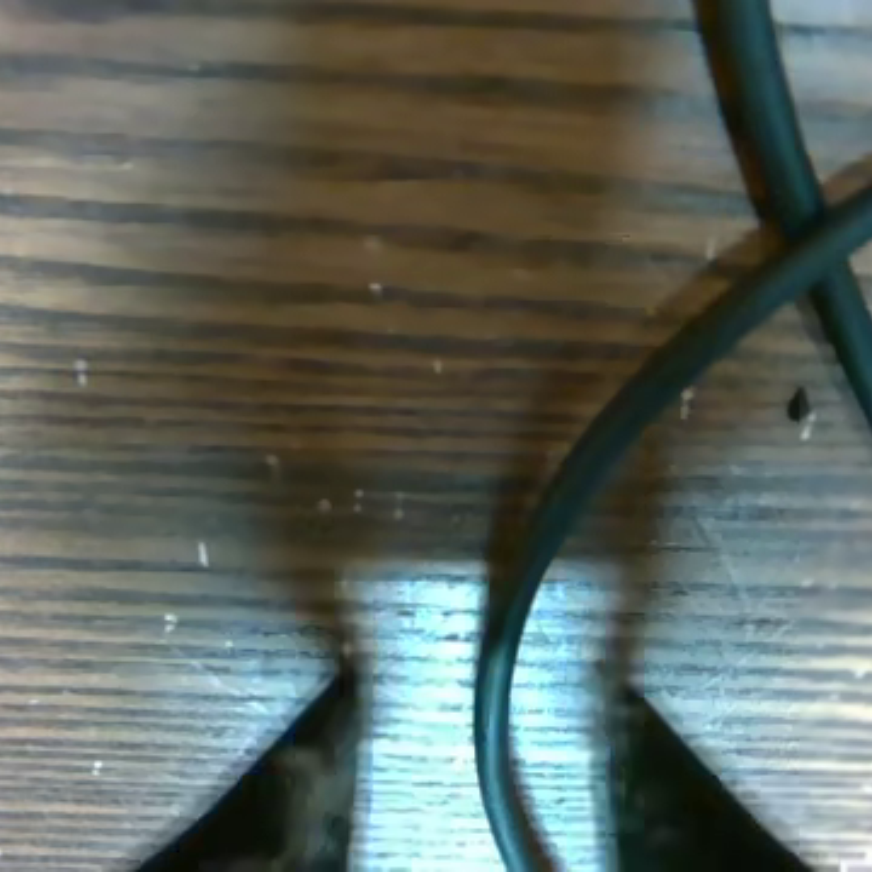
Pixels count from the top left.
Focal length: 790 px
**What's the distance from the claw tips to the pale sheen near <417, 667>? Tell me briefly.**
roughly 1 cm

